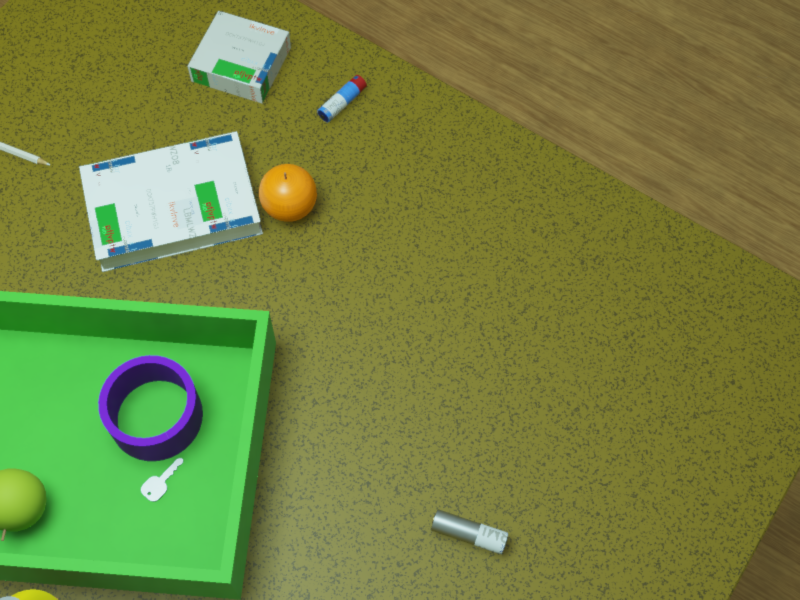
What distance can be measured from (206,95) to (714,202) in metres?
1.21

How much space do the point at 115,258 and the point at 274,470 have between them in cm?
28.4

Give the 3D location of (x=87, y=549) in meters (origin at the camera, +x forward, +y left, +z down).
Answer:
(1.017, 0.293, 0.234)

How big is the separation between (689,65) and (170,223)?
1468 millimetres

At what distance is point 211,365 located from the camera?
1.10m

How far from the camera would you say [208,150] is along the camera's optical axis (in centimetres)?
118.4

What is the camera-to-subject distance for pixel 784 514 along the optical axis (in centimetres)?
185.5

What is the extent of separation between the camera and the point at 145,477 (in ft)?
3.44

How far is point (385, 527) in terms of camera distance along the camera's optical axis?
103.3 cm

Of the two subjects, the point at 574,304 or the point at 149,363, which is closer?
the point at 149,363

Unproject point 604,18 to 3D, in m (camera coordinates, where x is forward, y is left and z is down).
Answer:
(2.321, -0.437, -0.602)

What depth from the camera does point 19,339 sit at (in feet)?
3.64

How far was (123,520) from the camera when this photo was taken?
1030 millimetres

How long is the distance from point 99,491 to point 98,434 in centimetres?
5.8

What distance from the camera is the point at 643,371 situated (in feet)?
3.63

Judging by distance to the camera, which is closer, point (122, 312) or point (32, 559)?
point (32, 559)

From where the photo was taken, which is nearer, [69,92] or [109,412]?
[109,412]
